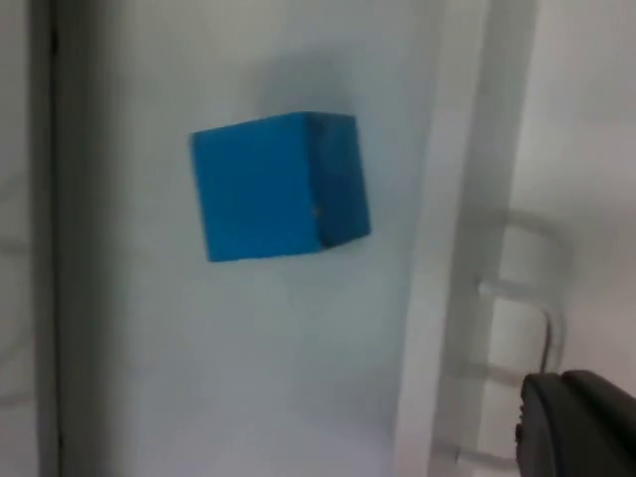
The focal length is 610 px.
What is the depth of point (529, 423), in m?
0.11
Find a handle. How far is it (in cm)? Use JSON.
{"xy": [556, 333], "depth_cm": 22.4}
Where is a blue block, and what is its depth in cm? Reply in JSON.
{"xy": [279, 183], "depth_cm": 22.2}
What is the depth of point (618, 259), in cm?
21.1
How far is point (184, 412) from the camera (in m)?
0.33
